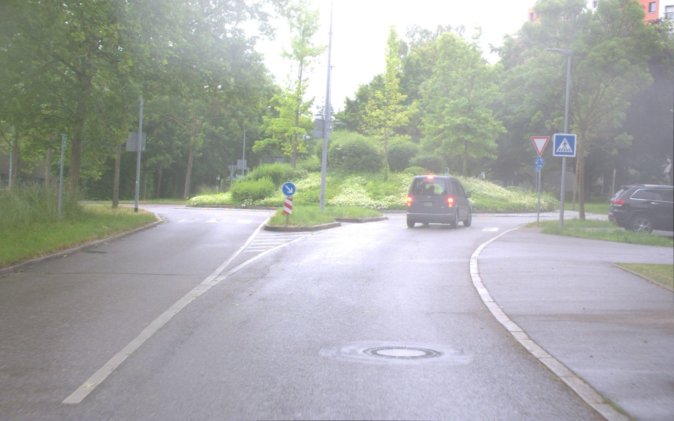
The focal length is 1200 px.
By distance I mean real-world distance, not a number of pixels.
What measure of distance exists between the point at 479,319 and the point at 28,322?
526 centimetres

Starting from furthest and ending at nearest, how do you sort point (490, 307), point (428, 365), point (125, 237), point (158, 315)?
point (125, 237), point (490, 307), point (158, 315), point (428, 365)

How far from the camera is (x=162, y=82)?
113 feet

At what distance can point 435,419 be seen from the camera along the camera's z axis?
808cm

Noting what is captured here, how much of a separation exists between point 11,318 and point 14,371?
3.73m

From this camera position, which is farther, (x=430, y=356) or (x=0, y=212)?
(x=0, y=212)

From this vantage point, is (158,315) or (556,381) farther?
(158,315)

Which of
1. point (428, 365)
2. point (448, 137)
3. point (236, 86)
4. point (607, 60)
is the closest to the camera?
point (428, 365)

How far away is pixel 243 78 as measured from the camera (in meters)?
34.8

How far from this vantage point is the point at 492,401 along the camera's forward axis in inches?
349

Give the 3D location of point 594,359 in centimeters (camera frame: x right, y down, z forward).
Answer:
(237, 139, 1097)

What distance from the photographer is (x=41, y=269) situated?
69.3ft

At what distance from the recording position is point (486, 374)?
397 inches

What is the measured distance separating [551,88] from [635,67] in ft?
10.9

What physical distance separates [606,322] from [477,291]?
4.80 metres

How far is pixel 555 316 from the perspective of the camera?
14.4 metres

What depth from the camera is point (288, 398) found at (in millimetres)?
8820

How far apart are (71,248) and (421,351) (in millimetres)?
14842

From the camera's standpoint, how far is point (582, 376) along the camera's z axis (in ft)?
32.4

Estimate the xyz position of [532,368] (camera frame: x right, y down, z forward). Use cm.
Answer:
(171, 139, 1043)

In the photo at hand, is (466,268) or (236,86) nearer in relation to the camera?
(466,268)

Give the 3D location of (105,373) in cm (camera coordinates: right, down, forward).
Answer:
(-189, 136, 989)

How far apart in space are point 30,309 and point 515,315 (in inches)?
230
